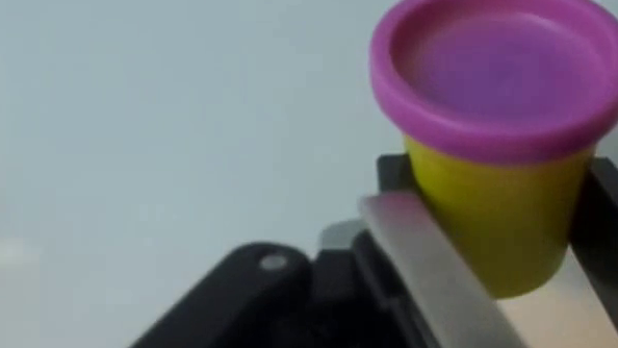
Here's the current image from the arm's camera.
Operator: Which is nearer in depth, the small tub located at column 507, row 79 or the spot at pixel column 41, row 295? Reply in plain English.
Robot: The small tub located at column 507, row 79 sits closer.
Operator: Along the viewing direction, how far away is the spot at pixel column 118, row 189? Reply in plain English.
Robot: Around 22.8cm.
Operator: I want to know how far the spot at pixel column 8, row 20 is from the camera. Reply in plain English.
Robot: I'd say 21.1cm.
Operator: Tell me the distance from the viewpoint to the spot at pixel column 558, row 92. Reply in plain English.
Robot: Its depth is about 12.9cm.
Operator: What is the true 3D distance from the spot at pixel column 41, row 295 to the small tub located at column 507, row 79? Reply in plain English.
Robot: It comes to 16.0cm.
Operator: What depth would a depth sensor at the camera report for the spot at pixel column 336, row 3? Reply in plain English.
Robot: Approximately 22.1cm.
